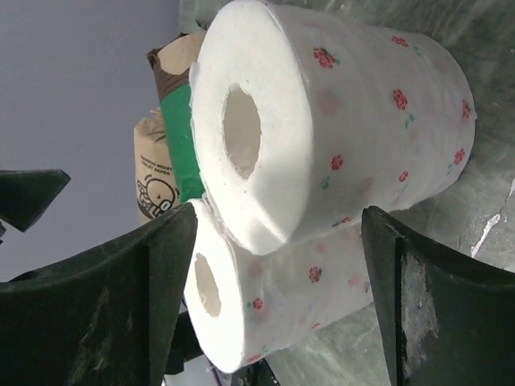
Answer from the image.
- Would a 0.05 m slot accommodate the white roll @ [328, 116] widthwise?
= No.
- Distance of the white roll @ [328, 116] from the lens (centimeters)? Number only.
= 12.6
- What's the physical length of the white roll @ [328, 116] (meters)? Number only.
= 0.148
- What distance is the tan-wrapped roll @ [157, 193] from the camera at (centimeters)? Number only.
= 36.9
